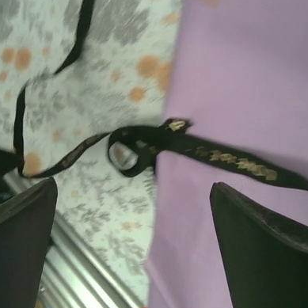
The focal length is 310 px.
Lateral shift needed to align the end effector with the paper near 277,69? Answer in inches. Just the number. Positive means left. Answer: -5.3
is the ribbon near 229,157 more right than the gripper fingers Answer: Yes.
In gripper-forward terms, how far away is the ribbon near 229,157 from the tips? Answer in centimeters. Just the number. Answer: 11.2
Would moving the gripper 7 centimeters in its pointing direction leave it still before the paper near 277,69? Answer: Yes.
